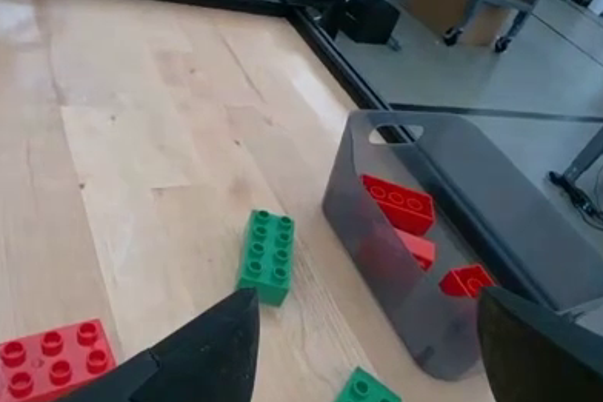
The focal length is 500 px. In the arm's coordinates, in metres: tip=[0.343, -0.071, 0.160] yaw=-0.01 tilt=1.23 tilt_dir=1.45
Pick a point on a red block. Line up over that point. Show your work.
Red block: pixel (33, 365)
Spot straight below the gripper: below the image
Error right in the image ≈ -0.099 m
Error up in the image ≈ 0.055 m
Image right, in the arm's axes = (cos(yaw), sin(yaw)) = (cos(-0.01), sin(-0.01)) = (1.000, -0.010)
Image up, in the arm's axes = (-sin(yaw), cos(yaw)) = (0.010, 1.000)
Move = error right · image right + error up · image up = -0.099 · (1.000, -0.010) + 0.055 · (0.010, 1.000) = (-0.098, 0.056) m
New position = tip + move = (0.343, -0.071) + (-0.098, 0.056) = (0.245, -0.015) m
Length of the move = √((-0.098)² + 0.056²) = 0.113 m
Lined up before moving (within 0.02 m)? 0.113 ≥ 0.02, so no
